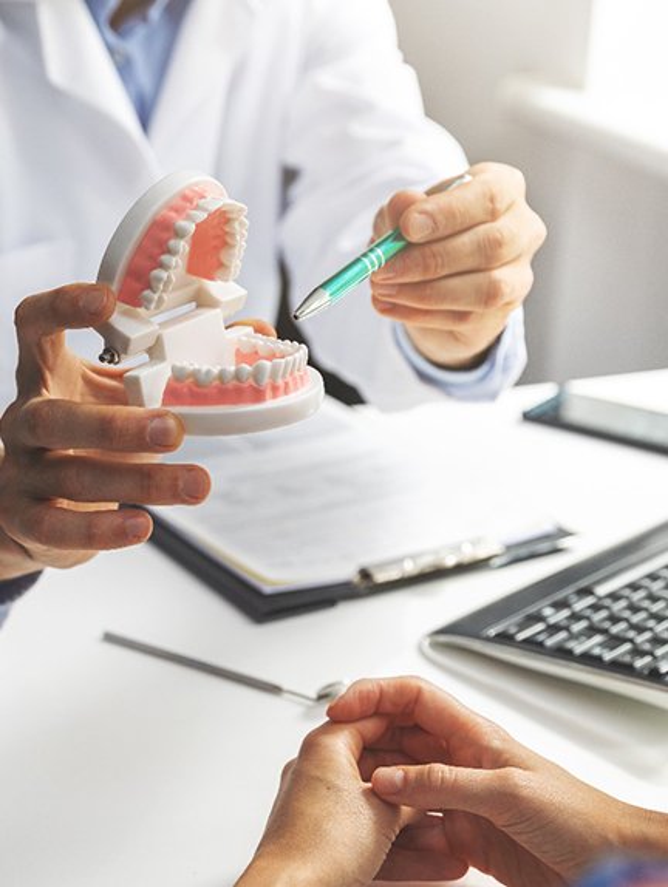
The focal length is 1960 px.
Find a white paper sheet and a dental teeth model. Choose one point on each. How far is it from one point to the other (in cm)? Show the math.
White paper sheet: pixel (347, 495), depth ~ 136.7 cm
Dental teeth model: pixel (194, 314), depth ~ 99.5 cm
Offset across the image ~ 13.0 cm
Depth offset = 136.7 - 99.5 = 37.2 cm
Total distance = sqrt(offset across the image**2 + depth offset**2) = sqrt(13.0**2 + 37.2**2) = 39.4 cm
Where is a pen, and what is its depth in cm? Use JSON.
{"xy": [364, 263], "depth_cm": 110.0}
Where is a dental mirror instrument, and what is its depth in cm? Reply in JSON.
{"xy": [226, 672], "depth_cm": 114.3}
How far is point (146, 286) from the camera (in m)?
0.96
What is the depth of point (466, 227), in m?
1.25
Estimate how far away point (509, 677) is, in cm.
113.1
